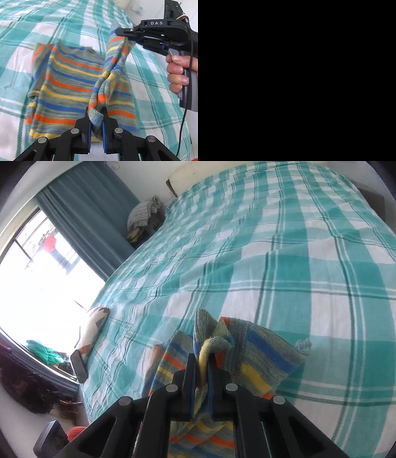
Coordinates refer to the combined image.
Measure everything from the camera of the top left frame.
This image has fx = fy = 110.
Please tell me the depth of the spot at 100,160 as seen from the camera.
(A) 6 in
(B) 9 in
A
How far away from the viewer does the spot at 80,64 sit?
(A) 11 in
(B) 28 in
(C) 17 in
A
Which is further into the scene, the spot at 186,70 or the spot at 166,83?
(A) the spot at 186,70
(B) the spot at 166,83
B
Distance of the spot at 156,131 relative to the spot at 186,70?
(A) 27 in
(B) 14 in
(C) 8 in
C
Could you work out the distance between the spot at 15,139 and the spot at 166,83?
(A) 91 in
(B) 24 in
(C) 12 in
(D) 47 in
B
What depth would a depth sensor at the camera report for the spot at 154,77?
(A) 18 in
(B) 37 in
A
How much is the distance from the spot at 154,77 to the spot at 80,64?
(A) 28 in
(B) 55 in
(C) 14 in
C
What's the camera depth reading for the spot at 15,139?
(A) 4 in
(B) 7 in
(C) 1 in
(D) 2 in
A
